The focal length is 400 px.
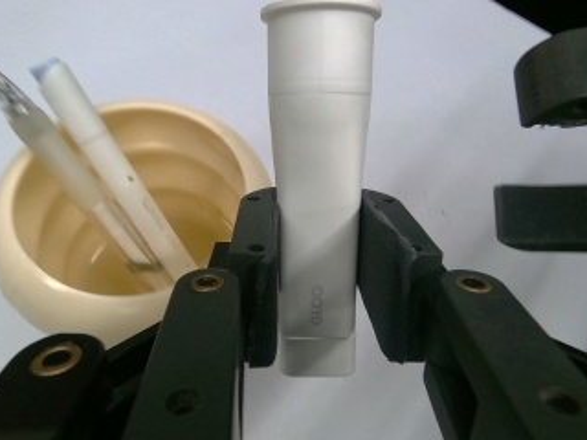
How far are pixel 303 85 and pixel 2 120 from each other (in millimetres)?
258

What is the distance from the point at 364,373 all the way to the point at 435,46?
30.7 cm

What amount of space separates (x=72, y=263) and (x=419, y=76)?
30.5 centimetres

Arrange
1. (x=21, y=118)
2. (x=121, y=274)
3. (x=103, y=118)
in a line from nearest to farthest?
(x=21, y=118) → (x=103, y=118) → (x=121, y=274)

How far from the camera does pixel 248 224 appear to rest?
91 mm

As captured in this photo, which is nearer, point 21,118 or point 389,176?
point 21,118

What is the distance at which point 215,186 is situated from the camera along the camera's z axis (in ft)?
0.65

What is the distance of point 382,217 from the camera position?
0.09 meters

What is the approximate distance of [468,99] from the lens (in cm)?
34.5

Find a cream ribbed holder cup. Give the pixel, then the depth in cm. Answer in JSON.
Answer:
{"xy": [50, 242], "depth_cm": 16.6}

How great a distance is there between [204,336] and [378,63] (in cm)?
33.8

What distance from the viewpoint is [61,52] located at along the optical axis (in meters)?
0.29

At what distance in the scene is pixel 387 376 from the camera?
0.22 metres

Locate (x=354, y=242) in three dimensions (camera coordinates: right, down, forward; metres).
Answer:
(0.016, 0.006, 0.103)

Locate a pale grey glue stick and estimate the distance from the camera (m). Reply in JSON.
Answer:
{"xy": [321, 156], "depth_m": 0.093}

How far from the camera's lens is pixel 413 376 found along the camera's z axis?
0.22 m

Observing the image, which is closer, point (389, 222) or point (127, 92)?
point (389, 222)

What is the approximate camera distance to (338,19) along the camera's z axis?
0.282ft

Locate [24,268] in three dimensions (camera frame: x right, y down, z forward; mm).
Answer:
(-84, 15, 122)
